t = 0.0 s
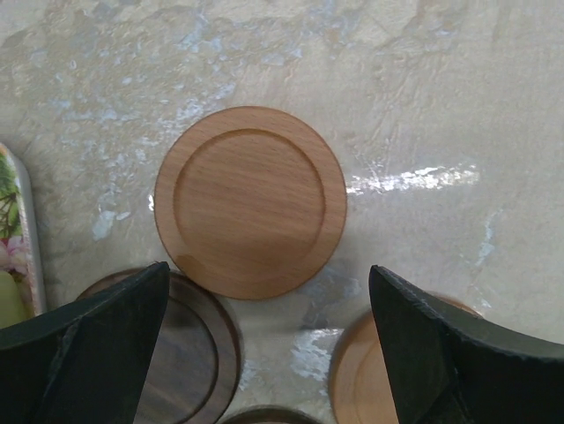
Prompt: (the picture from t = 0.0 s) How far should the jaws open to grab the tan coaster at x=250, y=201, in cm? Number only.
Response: 9.0

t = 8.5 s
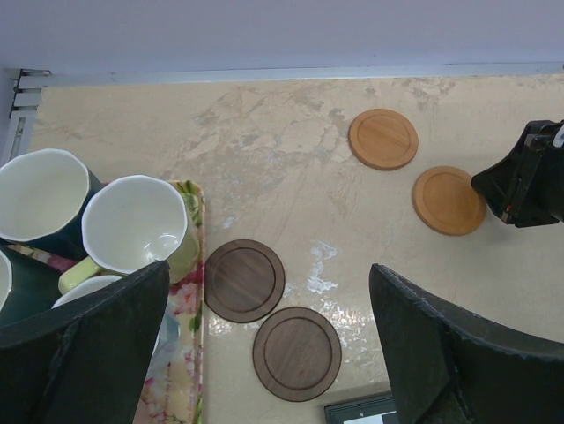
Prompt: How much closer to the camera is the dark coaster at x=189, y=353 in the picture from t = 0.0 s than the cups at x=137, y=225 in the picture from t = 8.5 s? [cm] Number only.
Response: 16.2

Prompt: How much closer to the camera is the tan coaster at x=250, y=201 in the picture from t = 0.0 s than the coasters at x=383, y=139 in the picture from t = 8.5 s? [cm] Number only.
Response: 28.0

